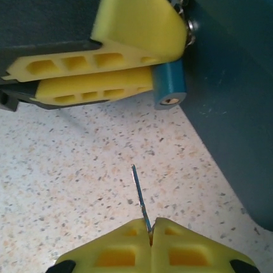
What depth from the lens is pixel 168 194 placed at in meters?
0.158

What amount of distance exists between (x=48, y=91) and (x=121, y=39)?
45 millimetres

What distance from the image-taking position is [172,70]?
0.099 meters

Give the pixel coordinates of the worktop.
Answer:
[39, 176]

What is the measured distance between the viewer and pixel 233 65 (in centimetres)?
9.1

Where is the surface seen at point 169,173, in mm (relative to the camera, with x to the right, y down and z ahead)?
(22, 25, 164)

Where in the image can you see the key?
(139, 199)

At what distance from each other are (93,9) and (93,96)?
1.88 inches

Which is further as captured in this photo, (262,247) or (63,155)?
(63,155)

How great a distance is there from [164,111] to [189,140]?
3.2 centimetres

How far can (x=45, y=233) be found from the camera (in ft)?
0.584

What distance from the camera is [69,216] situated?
177 millimetres

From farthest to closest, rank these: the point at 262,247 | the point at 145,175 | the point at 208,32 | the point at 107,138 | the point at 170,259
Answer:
the point at 107,138 → the point at 145,175 → the point at 262,247 → the point at 208,32 → the point at 170,259

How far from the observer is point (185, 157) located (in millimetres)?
166

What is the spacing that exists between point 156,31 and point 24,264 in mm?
173

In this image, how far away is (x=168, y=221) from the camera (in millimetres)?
87

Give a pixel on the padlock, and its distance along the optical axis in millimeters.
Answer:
[168, 87], 98 millimeters

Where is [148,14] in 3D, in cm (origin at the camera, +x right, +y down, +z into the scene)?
(0.4, -4.3, 8.8)

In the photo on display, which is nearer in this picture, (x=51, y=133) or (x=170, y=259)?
(x=170, y=259)

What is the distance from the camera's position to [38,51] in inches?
3.00
